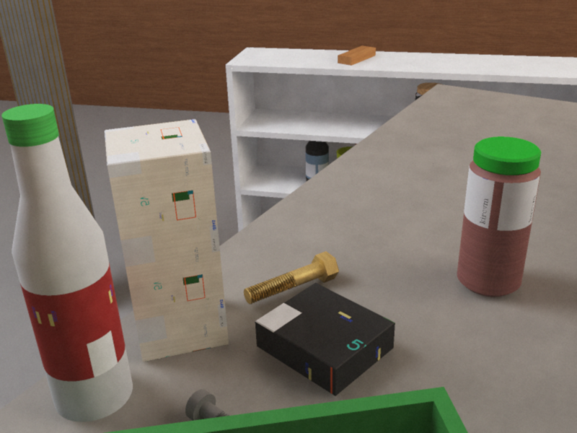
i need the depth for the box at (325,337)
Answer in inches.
19.9 in
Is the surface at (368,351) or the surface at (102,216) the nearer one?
The surface at (368,351)
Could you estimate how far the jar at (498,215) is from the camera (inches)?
21.6 in
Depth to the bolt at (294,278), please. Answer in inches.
23.6 in
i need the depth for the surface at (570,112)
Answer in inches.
40.5 in
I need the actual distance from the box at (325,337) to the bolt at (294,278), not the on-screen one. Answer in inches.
4.1 in
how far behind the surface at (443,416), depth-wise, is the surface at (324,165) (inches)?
51.6 in
